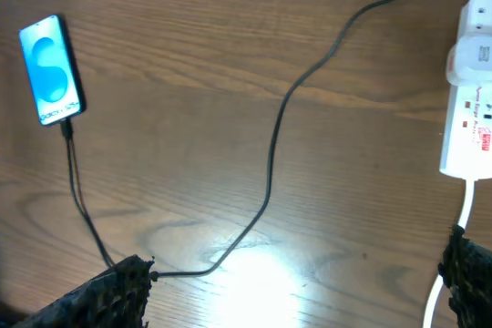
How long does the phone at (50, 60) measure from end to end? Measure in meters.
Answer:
0.155 m
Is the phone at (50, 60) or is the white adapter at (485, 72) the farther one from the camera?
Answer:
the phone
